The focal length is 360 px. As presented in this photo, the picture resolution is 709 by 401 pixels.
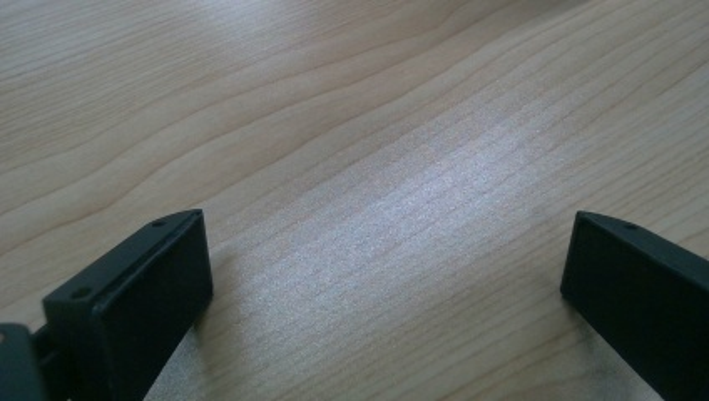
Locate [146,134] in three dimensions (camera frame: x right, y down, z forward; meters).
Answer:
(-0.068, -0.022, 0.119)

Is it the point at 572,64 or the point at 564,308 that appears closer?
the point at 564,308

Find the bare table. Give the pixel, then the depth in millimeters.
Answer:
(377, 126), 121 millimeters

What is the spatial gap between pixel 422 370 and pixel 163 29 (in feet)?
0.499

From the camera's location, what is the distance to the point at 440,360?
89mm

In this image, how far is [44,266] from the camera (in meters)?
0.100

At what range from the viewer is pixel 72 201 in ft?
0.355

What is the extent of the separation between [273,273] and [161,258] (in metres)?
0.037

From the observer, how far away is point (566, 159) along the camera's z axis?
11.5 cm

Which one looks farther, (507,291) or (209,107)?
(209,107)

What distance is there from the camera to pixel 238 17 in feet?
0.474

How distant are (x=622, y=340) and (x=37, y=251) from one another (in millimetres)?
146

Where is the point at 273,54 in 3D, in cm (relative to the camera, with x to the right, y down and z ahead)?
(-3.0, -5.5, 13.5)

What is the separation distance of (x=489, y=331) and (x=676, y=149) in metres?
0.089

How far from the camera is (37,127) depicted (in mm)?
120

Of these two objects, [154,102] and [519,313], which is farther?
[154,102]

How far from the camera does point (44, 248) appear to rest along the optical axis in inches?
4.01

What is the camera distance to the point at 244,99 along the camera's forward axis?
126 millimetres
